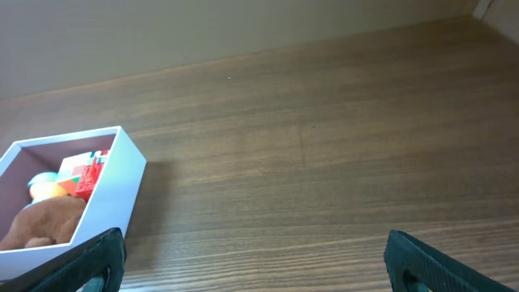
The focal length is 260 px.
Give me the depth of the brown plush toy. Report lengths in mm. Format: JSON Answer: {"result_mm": 345}
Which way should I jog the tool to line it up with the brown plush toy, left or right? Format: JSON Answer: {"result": "left"}
